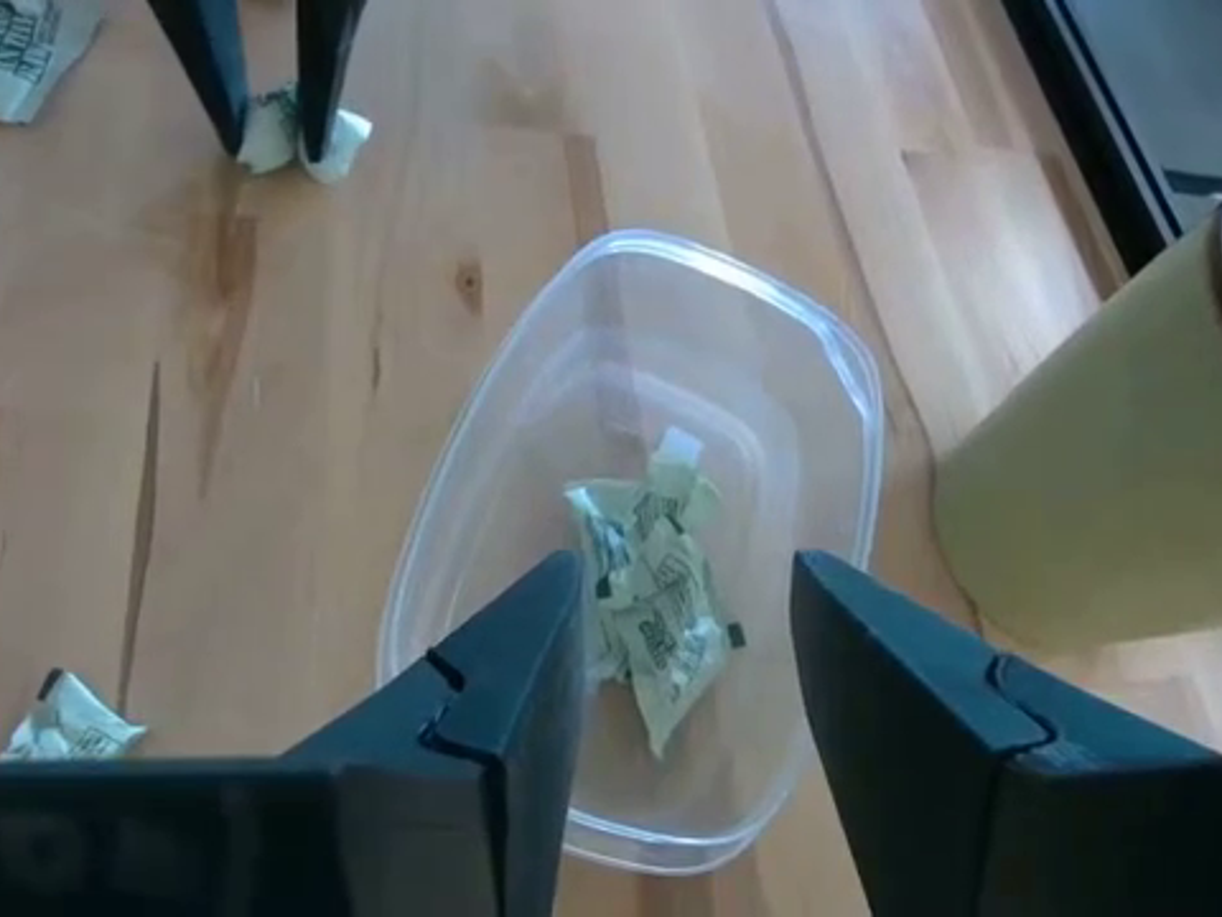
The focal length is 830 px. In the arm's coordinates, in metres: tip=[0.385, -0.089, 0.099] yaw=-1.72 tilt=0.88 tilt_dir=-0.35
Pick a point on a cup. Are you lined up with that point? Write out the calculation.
Cup: pixel (1197, 482)
Going straight down, the gripper lands at: (566, 736)
Error right in the image ≈ 0.119 m
Error up in the image ≈ 0.042 m
Image right, in the arm's axes = (cos(yaw), sin(yaw)) = (cos(-1.72), sin(-1.72)) = (-0.149, -0.989)
Image up, in the arm's axes = (-sin(yaw), cos(yaw)) = (0.989, -0.149)
Move = error right · image right + error up · image up = 0.119 · (-0.149, -0.989) + 0.042 · (0.989, -0.149) = (0.024, -0.124) m
Goal = tip + move = (0.385, -0.089) + (0.024, -0.124) = (0.409, -0.213) m
Distance to move = √(0.024² + (-0.124)²) = 0.126 m
Lined up (within 0.02 m)? 0.126 ≥ 0.02, so no
